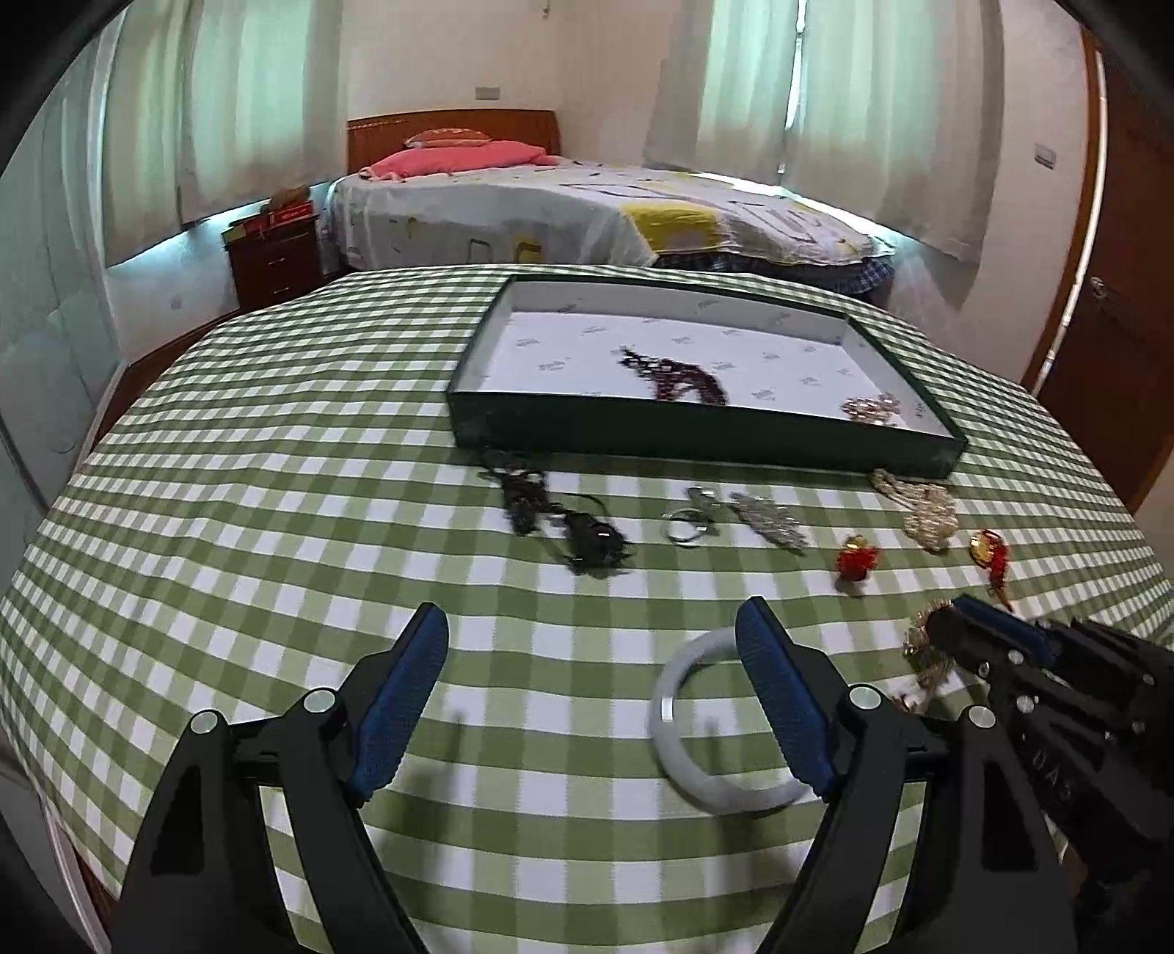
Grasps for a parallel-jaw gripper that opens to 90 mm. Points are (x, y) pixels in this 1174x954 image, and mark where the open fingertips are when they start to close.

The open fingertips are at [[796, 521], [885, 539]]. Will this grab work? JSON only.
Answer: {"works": false, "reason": "misses"}

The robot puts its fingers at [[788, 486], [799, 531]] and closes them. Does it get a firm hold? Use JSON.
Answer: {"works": false, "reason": "misses"}

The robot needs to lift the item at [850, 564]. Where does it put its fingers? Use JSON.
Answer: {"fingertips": [[841, 546], [858, 601]]}

